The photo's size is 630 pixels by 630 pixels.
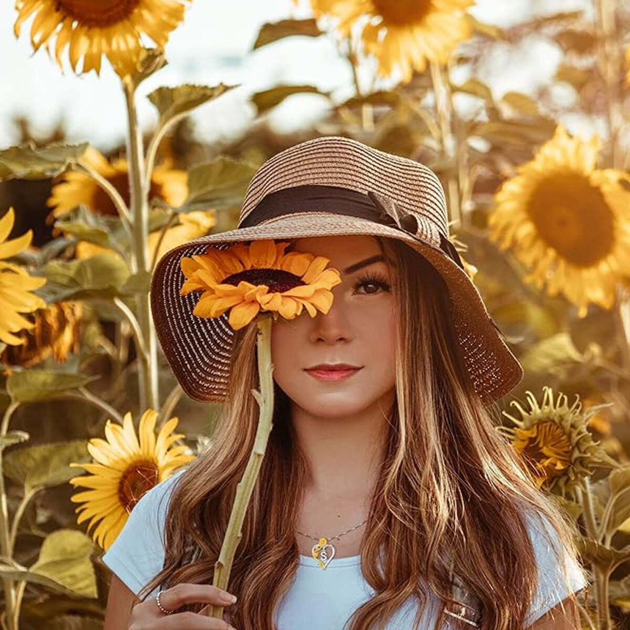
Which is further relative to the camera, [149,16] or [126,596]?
[149,16]

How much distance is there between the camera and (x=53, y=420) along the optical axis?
10.6 ft

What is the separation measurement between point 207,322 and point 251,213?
0.24 metres

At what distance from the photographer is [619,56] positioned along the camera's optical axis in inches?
142

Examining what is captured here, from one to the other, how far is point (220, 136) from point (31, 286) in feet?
15.7

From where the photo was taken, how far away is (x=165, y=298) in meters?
2.13

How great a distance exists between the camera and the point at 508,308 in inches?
135

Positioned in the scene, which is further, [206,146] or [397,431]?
[206,146]

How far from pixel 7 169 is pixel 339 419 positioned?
0.82 m

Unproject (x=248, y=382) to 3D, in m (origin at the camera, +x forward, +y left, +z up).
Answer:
(2.12, 0.10, -0.10)

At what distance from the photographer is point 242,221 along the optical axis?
2.06 metres

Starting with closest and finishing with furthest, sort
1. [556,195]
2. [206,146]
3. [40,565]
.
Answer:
[40,565], [556,195], [206,146]

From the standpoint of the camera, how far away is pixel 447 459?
2057 mm

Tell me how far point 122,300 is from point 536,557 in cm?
113

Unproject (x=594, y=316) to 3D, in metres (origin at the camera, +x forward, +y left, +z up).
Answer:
(3.65, -0.74, 0.00)

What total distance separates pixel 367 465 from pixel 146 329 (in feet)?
2.48

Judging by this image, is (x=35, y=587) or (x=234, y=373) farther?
(x=35, y=587)

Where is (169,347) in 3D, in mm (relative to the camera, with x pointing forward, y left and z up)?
(2184, 230, -52)

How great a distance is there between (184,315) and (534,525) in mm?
627

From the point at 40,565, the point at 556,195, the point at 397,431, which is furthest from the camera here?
the point at 556,195

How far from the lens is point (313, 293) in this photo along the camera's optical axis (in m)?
1.69

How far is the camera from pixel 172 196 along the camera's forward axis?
3.63 m

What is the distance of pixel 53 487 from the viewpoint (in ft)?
9.83
